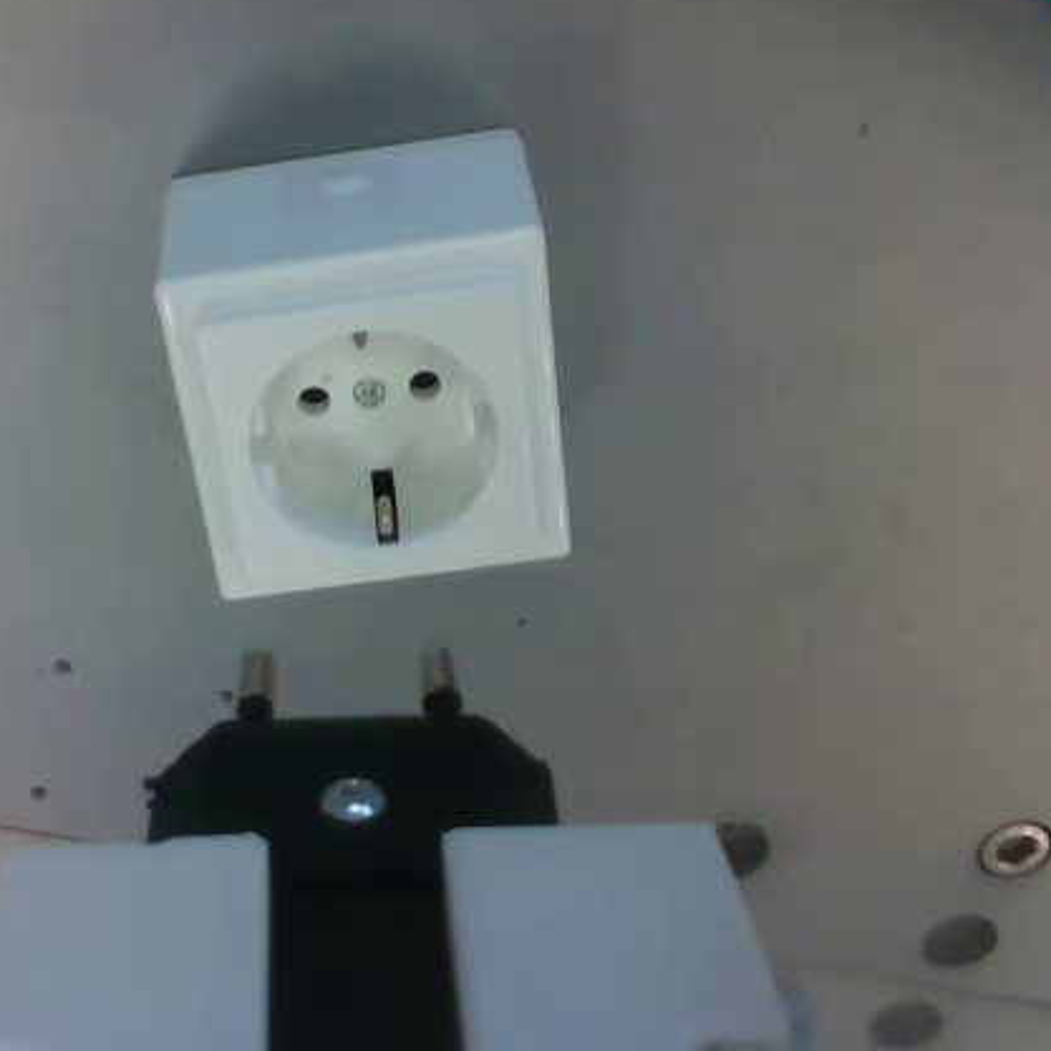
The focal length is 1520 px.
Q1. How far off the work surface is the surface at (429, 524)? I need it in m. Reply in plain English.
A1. The surface at (429, 524) is 0.05 m above the work surface.

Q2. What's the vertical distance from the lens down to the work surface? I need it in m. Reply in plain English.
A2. The camera is 0.26 m above the work surface.

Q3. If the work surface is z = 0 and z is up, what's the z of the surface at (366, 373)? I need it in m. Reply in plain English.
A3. Measured up from the work surface, the surface at (366, 373) is at 0.03 m.

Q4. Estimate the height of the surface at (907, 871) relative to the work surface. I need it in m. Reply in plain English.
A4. The surface at (907, 871) is 0.00 m above the work surface.

